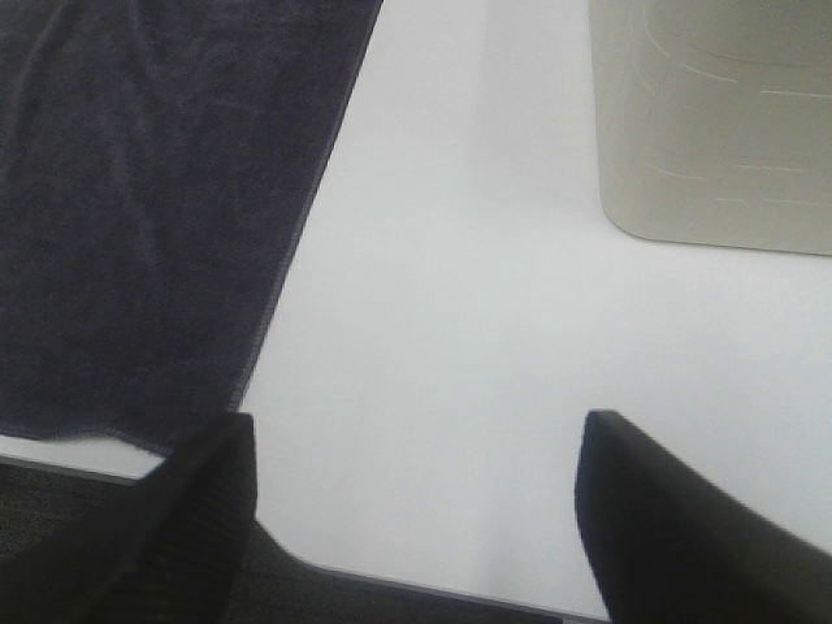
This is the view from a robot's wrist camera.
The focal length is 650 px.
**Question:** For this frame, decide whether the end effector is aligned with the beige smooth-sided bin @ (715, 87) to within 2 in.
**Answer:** No.

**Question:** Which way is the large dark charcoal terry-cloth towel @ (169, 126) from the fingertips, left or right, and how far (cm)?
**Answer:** Probably 16.9 cm to the left.

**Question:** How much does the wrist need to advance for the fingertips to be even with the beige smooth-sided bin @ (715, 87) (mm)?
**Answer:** Roughly 199 mm ahead of the tips.

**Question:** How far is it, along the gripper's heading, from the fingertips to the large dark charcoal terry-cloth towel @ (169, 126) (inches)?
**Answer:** I'd say 15.1 in.

